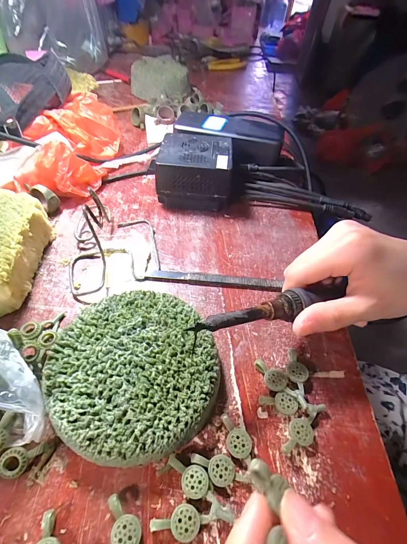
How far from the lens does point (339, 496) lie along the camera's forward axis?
0.142 metres

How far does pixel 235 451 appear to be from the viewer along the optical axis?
0.147m

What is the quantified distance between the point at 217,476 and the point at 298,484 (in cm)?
4.5

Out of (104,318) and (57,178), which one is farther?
(57,178)

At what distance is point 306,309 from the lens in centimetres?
17.1

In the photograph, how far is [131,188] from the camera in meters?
0.320

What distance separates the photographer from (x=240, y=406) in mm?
168

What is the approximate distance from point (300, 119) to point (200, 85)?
1973 mm

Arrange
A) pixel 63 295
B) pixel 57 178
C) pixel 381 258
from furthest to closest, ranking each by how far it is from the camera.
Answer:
pixel 57 178 > pixel 63 295 > pixel 381 258

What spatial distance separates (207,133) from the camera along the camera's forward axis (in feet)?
1.041

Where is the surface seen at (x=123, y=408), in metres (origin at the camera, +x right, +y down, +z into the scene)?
(-0.043, 0.074, 0.141)

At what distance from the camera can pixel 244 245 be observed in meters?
0.267

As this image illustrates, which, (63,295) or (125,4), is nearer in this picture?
(63,295)

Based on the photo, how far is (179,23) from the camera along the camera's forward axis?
0.861 metres

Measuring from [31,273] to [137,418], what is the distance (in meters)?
0.149

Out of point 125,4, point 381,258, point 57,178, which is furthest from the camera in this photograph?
point 125,4

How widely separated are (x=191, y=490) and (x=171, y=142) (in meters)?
0.300

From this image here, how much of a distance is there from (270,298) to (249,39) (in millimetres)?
908

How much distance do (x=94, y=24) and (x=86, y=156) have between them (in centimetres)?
45.1

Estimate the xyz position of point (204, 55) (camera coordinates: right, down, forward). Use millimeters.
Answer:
(0, -517, 663)

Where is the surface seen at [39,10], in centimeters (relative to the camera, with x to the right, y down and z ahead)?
(-30.1, -47.9, 49.7)

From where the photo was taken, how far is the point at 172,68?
19.54 inches
